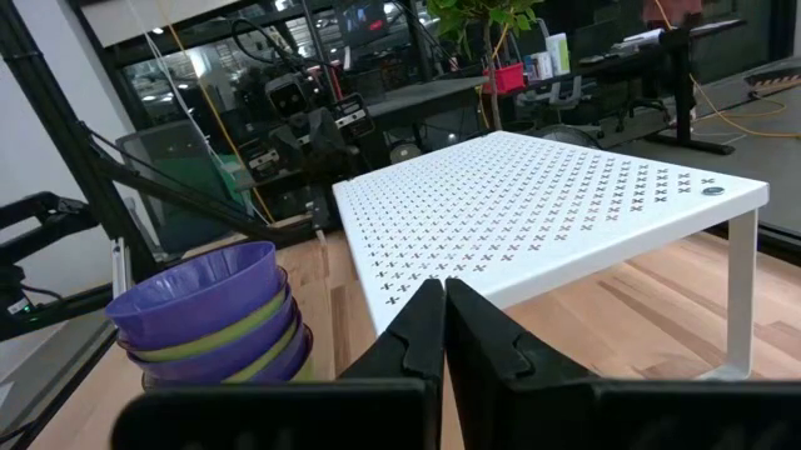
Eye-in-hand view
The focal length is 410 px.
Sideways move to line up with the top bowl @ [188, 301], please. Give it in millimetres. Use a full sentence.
The left/right gap between the gripper fingers and the top bowl @ [188, 301] measures 147 mm to the left.
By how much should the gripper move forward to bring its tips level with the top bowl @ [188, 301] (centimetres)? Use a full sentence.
Depth-wise, along the approach, the top bowl @ [188, 301] lies in front of the fingers by 12.1 cm.
